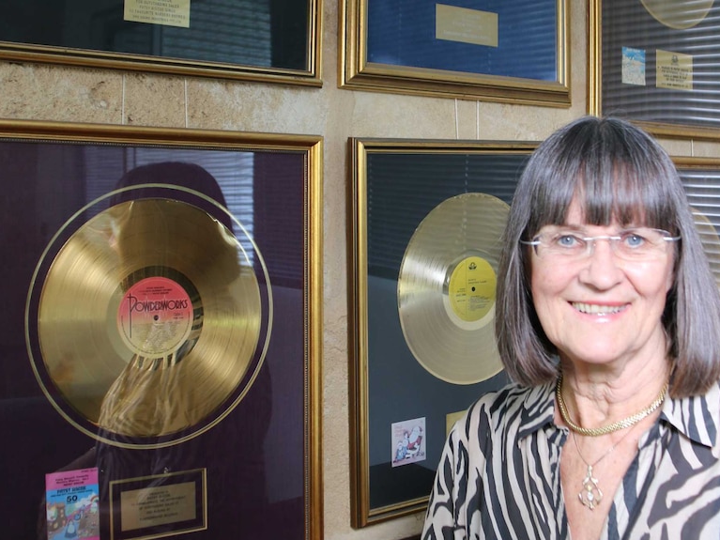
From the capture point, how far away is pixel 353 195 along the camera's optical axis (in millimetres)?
1413

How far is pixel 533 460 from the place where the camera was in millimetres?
1218

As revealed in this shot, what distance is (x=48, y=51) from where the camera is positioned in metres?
1.14

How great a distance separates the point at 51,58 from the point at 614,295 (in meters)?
0.83

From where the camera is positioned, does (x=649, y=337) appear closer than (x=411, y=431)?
Yes

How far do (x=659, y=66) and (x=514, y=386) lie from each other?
0.94 m

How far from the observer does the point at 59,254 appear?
3.80ft

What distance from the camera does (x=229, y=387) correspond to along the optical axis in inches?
51.3

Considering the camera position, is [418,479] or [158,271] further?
[418,479]

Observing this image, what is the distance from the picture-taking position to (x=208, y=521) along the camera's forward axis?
1285mm

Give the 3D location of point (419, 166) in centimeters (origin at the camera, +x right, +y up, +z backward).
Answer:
(11, 19, -150)

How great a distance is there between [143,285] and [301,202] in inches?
11.6

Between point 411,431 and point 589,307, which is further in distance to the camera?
point 411,431

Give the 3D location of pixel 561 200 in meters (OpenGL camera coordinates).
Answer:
(0.27, 0.09, -1.10)

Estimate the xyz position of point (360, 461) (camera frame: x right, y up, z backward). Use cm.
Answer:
(0, -33, -145)

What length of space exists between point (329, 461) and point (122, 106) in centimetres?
68

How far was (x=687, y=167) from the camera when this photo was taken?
6.42ft

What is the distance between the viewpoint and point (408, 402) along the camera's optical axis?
151 cm

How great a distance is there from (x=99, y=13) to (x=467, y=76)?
0.67 metres

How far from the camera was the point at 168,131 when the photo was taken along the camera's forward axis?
4.03ft

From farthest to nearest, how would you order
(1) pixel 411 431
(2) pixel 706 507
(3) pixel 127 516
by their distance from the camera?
(1) pixel 411 431 > (3) pixel 127 516 > (2) pixel 706 507

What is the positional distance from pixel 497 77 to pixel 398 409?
2.15 ft

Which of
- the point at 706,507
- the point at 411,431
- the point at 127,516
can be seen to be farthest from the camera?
the point at 411,431
